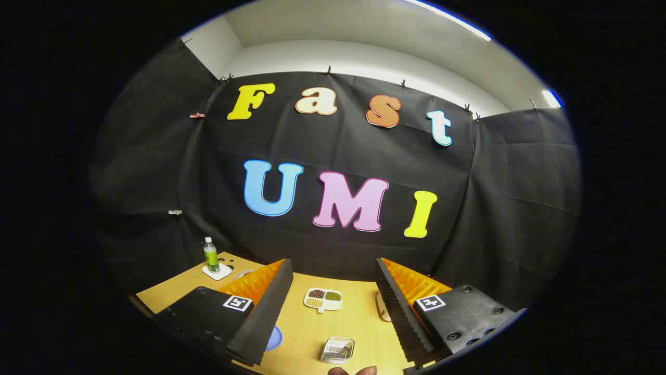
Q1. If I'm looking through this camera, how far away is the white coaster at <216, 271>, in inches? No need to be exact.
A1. Approximately 24 inches.

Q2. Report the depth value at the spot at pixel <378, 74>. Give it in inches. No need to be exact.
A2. Approximately 34 inches.

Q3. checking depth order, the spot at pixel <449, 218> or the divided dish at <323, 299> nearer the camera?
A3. The divided dish at <323, 299>.

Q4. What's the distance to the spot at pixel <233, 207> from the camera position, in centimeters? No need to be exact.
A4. Approximately 88 centimeters.

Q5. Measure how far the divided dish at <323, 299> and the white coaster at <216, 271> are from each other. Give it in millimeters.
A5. Approximately 548 millimeters.

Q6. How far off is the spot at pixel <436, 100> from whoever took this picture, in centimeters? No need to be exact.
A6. Approximately 84 centimeters.

